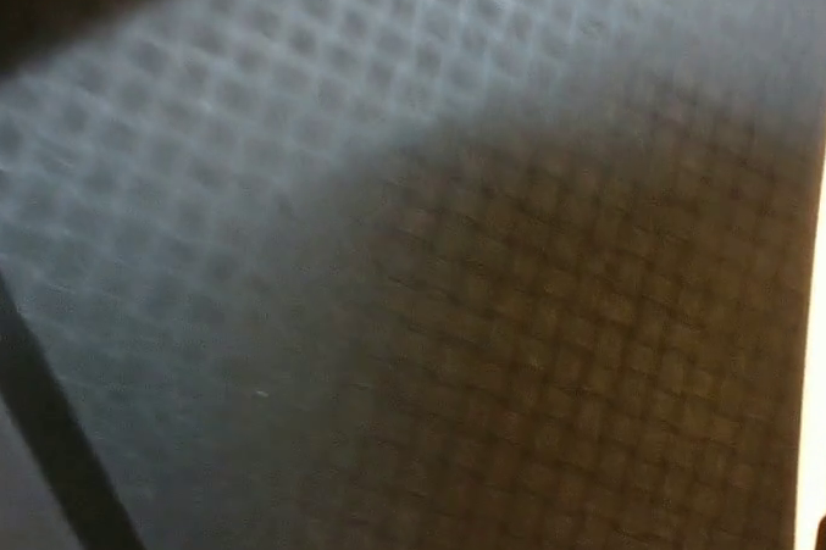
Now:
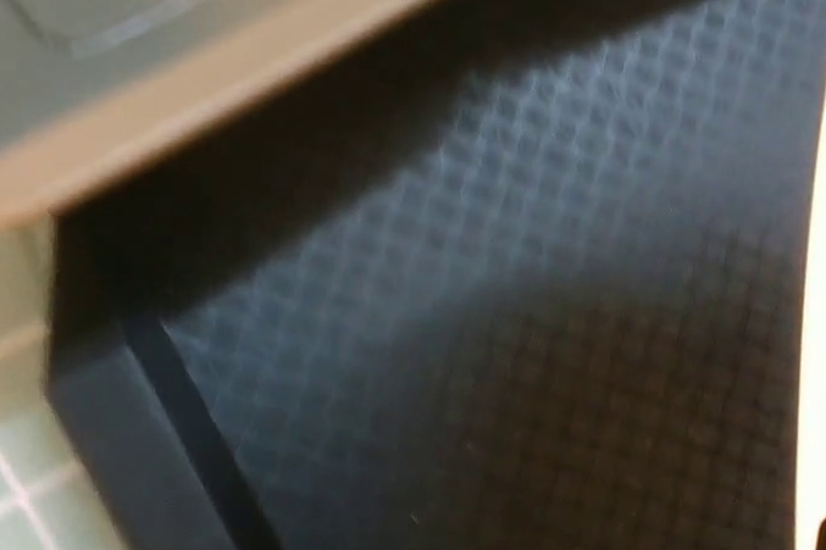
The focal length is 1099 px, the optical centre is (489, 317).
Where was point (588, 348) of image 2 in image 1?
[487, 196]
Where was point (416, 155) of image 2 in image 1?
out of view
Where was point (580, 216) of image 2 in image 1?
[486, 30]
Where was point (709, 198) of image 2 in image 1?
[641, 25]
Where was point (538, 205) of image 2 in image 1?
[435, 10]
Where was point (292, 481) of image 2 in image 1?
[97, 338]
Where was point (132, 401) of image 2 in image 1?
out of view
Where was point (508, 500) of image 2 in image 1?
[379, 377]
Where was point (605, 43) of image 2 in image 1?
out of view
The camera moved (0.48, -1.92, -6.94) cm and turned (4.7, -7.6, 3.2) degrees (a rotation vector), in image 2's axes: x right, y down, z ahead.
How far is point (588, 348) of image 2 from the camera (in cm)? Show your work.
In image 1: (487, 196)
Lens distortion: small
Corrected for the turn = (487, 196) rotated by (-4.7, 7.6, -3.2) degrees = (629, 282)
Parallax in y = 282 - 348 = -66 px
Pixels from centre = 282 - 317 = -35 px
Depth = (focal length · move down - pixels from centre · move ahead) / parallax = (1099 · (-1.92) - (-35) · (-6.94)) / (-66) = (-2110.08 - 242.9) / (-66) = -2352.98 / (-66) = 35.7 cm
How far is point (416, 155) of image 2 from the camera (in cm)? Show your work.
In image 1: out of view, so can't triangulate
Estimated depth ≈ 35.3 cm
